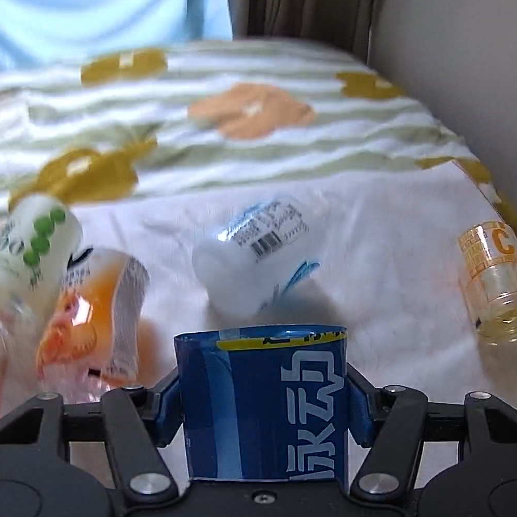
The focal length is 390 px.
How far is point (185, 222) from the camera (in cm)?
31.7
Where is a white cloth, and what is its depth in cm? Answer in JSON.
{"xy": [386, 278], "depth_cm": 29.5}
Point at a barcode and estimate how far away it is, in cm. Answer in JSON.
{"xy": [271, 241], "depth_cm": 23.2}
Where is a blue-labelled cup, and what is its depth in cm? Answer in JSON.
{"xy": [262, 393], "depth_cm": 10.7}
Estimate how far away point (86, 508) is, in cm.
5.1
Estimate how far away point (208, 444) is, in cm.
11.1
